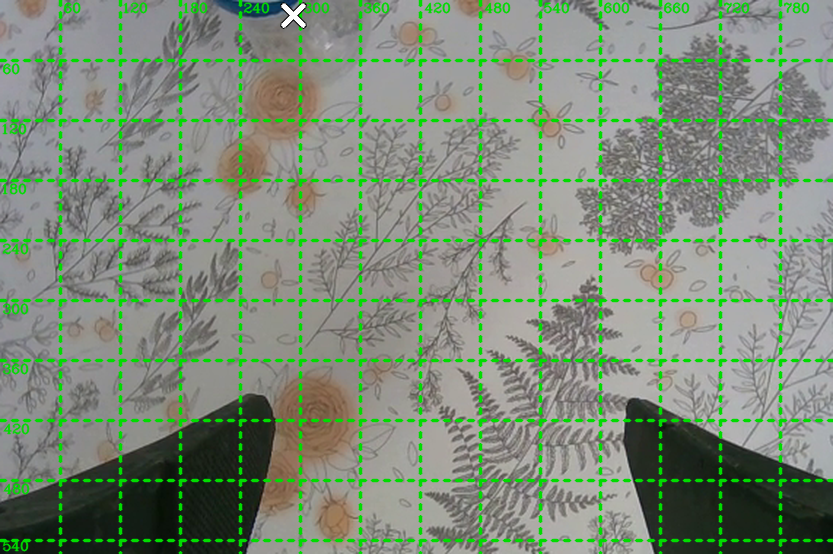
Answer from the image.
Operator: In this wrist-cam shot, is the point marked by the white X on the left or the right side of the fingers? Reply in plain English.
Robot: Left, judging by the image.
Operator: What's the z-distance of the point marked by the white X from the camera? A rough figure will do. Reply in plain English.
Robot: The point marked by the white X sits about 9 in away.
